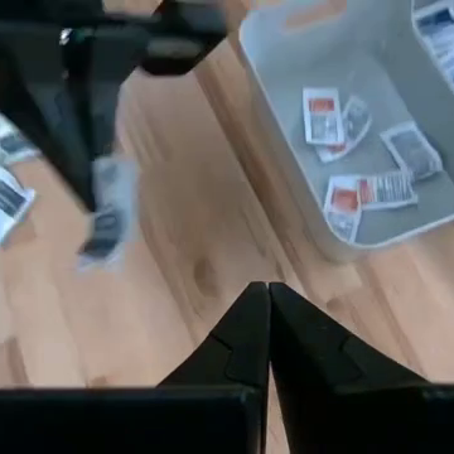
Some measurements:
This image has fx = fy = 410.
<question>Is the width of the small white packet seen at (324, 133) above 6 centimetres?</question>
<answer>No</answer>
